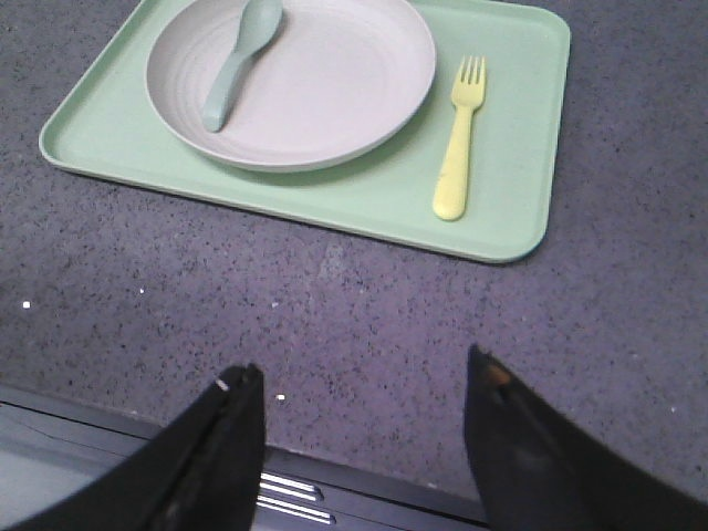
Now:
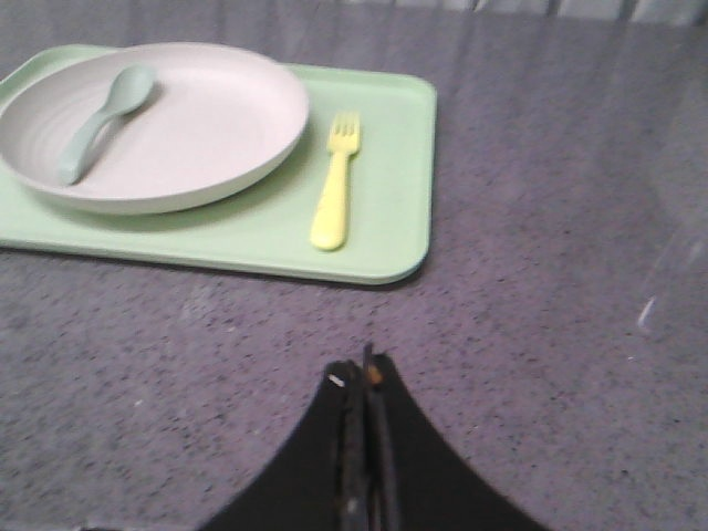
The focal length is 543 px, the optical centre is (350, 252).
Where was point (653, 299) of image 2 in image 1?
out of view
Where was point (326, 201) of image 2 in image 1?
[450, 166]
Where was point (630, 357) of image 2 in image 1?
out of view
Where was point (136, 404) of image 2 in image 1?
[290, 350]
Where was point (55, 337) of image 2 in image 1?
[220, 284]
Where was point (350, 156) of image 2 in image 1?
[474, 110]
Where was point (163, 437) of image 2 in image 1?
[310, 383]
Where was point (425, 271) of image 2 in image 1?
[540, 249]
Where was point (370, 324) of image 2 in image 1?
[483, 300]
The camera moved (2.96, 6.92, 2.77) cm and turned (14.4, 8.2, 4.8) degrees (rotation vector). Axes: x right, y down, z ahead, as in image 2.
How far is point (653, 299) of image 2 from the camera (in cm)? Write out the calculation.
Match in image 1: out of view, so can't triangulate
Depth by eye ~ 32.6 cm
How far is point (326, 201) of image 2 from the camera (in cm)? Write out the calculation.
Match in image 1: (450, 166)
Lens distortion: small
With the camera's turn undone = (450, 166) rotated by (-14.4, -8.2, -4.8) degrees = (369, 299)
Shift in y = 299 - 201 = 98 px
Pixels from centre = 299 - 252 = 47 px
Depth = (focal length * move down - pixels from centre * move ahead) / shift = (543 * 6.92 - 47 * 2.77) / 98 = (3757.56 - 130.19) / 98 = 3627.37 / 98 = 37.0 cm
